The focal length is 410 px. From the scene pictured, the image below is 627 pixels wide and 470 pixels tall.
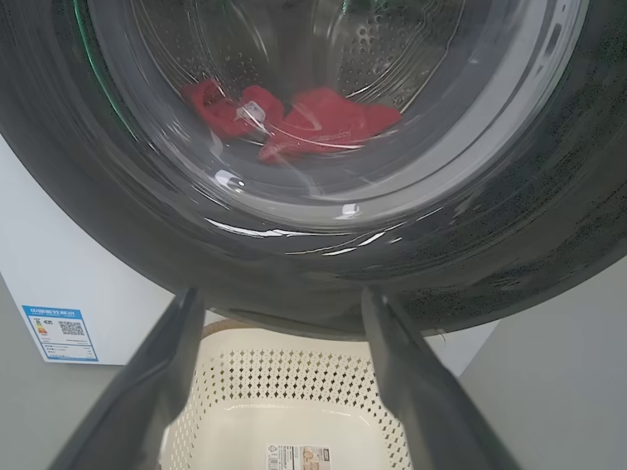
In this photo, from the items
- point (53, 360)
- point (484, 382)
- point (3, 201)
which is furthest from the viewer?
point (484, 382)

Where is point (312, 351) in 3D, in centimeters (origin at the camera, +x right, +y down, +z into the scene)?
(-0.1, 14.9, 51.2)

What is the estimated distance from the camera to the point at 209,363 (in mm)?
475

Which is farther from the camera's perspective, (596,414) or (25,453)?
(596,414)

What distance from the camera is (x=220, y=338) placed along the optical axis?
0.472 metres

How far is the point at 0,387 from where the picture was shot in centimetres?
44.5

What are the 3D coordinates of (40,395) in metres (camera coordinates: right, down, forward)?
(-0.330, 0.194, 0.452)

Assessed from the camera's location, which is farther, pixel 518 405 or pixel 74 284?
pixel 518 405

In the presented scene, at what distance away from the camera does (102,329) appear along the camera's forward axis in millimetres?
455

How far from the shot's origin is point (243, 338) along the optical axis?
19.34 inches

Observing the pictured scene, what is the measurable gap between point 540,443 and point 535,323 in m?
0.268

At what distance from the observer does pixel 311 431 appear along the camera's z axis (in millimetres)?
514

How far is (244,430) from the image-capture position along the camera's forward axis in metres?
0.491

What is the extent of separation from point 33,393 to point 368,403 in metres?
0.423

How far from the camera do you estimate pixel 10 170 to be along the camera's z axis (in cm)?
33.0

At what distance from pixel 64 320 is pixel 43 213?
147 mm

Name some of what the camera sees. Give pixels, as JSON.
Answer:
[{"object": "door", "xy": [621, 192]}]

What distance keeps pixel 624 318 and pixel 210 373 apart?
0.880 meters
